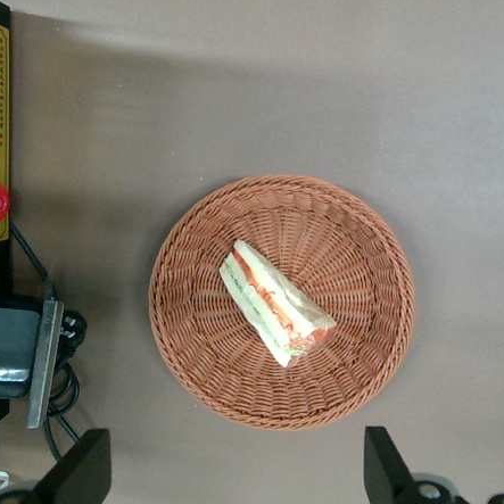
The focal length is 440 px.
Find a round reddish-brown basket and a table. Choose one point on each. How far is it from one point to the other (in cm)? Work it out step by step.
Round reddish-brown basket: at (195, 352), depth ≈ 52.6 cm
Table: at (388, 79), depth ≈ 49.4 cm
Gap across the image ≈ 38.5 cm
Depth gap = 52.6 − 49.4 = 3.2 cm
Straight-line distance = √(gap across the image² + depth gap²) = √(38.5² + 3.2²) = 38.6 cm
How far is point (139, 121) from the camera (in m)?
0.506
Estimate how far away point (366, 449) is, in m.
0.142
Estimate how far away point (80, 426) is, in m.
0.576
